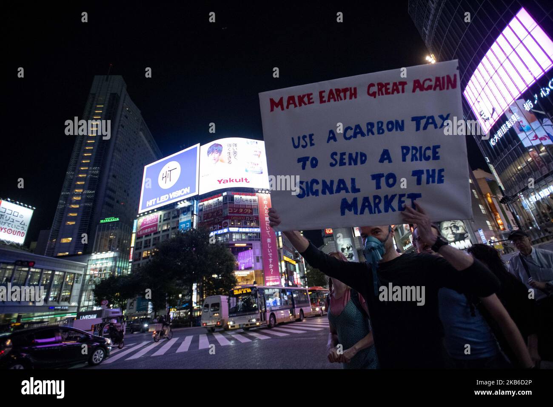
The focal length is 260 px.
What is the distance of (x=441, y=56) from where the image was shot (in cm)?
4334

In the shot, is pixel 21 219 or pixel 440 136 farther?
pixel 21 219

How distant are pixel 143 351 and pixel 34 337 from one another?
16.9 ft

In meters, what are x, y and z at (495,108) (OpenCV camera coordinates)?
(29.48, -12.78, 34.38)

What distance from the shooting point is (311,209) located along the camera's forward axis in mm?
2135

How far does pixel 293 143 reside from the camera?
2271 millimetres

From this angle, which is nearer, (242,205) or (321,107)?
(321,107)

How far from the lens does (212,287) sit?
36.9 meters

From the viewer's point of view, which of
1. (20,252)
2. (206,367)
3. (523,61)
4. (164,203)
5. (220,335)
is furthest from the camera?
(164,203)

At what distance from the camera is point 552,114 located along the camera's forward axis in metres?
26.6

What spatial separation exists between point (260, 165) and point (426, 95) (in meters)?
63.7

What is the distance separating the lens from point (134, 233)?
73062 millimetres

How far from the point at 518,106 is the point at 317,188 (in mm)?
41663

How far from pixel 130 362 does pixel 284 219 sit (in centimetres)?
1007

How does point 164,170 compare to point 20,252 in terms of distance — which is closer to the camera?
point 20,252

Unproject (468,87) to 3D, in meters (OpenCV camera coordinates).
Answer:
(29.00, -17.60, 38.69)

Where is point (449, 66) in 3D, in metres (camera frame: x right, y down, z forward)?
(1.43, -1.13, 2.11)

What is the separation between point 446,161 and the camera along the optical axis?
196cm

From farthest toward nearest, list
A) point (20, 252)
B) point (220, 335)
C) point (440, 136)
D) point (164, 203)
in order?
point (164, 203)
point (20, 252)
point (220, 335)
point (440, 136)

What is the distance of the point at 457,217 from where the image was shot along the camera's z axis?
1.84 meters

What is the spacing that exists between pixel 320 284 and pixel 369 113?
72938mm

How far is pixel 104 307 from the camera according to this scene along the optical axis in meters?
20.6
